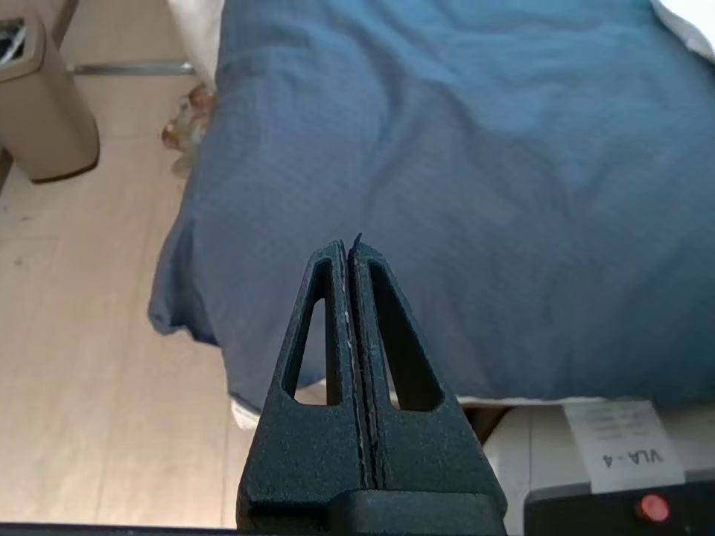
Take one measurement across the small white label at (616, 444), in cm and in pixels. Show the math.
Physical size ≈ 9.7 cm
Endpoints: (579, 449), (668, 439)
Size in pixels = sqrt((668 - 579)^2 + (449 - 439)^2) = 90 px
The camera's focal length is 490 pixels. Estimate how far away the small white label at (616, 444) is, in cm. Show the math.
Distance from the camera = focal length * physical size / size in pixels = 490 * 9.7 / 90 = 52.8 cm
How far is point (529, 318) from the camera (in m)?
0.37
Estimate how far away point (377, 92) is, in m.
0.35
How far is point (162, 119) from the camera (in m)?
1.21
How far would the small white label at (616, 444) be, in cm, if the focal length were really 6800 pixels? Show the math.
Distance from the camera = focal length * physical size / size in pixels = 6800 * 9.7 / 90 = 732.9 cm
